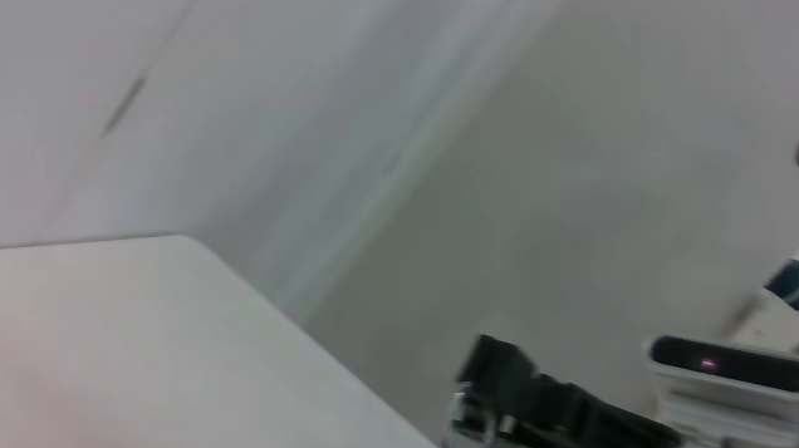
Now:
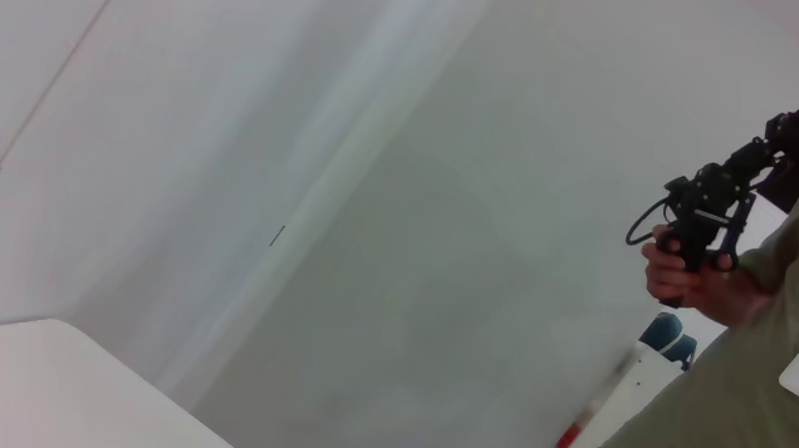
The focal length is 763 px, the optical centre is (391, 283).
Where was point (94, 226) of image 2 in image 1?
[221, 145]
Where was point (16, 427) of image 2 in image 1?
[150, 338]
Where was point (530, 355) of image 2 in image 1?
[643, 297]
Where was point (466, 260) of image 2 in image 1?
[581, 195]
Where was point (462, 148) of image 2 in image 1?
[585, 75]
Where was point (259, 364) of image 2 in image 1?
[363, 291]
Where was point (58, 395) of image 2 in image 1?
[186, 310]
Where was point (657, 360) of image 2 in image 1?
[782, 309]
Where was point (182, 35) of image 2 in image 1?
out of view
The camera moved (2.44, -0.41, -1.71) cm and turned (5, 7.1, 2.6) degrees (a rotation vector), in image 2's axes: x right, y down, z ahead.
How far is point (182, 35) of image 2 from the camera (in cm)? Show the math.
Same point in image 1: out of view, so can't triangulate
Depth ≈ 58.3 cm
